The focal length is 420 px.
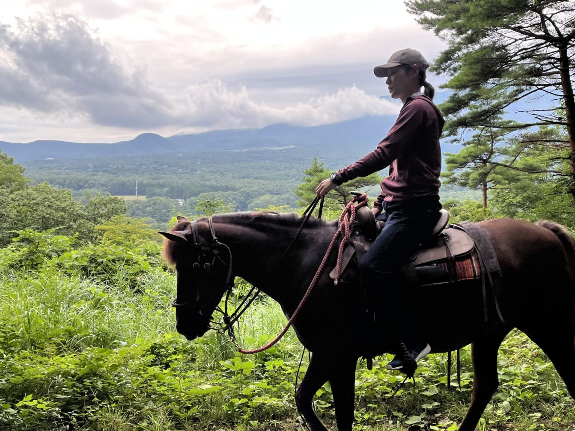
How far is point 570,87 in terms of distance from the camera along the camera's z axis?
10.7 metres

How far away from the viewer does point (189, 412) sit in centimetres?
387

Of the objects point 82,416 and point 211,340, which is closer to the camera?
point 82,416

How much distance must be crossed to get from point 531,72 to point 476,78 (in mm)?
1362

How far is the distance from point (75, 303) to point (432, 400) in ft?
15.4

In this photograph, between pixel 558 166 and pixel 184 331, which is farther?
pixel 558 166

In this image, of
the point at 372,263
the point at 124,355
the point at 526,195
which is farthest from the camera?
the point at 526,195

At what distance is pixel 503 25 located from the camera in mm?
10054

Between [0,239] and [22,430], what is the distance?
1477 inches

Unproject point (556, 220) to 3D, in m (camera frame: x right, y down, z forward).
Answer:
(6.63, 0.12, 10.07)

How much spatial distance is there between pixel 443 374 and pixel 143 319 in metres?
3.88

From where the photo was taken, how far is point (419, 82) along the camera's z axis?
2928 mm

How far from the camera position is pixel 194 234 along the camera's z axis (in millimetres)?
2882

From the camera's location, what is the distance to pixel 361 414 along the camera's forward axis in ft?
12.8

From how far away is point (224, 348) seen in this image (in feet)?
16.3

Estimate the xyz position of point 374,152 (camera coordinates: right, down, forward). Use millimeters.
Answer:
(565, -409, 2704)

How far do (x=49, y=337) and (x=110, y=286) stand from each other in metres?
2.35

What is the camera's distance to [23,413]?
3587 millimetres

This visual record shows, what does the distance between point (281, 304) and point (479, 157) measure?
19.1 meters

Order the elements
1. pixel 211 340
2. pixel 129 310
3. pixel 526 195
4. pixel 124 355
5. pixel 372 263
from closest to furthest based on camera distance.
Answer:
pixel 372 263
pixel 124 355
pixel 211 340
pixel 129 310
pixel 526 195

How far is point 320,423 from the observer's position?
2.99m

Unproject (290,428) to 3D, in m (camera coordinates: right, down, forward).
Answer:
(0.03, 1.95, 3.77)

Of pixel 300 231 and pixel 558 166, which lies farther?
pixel 558 166
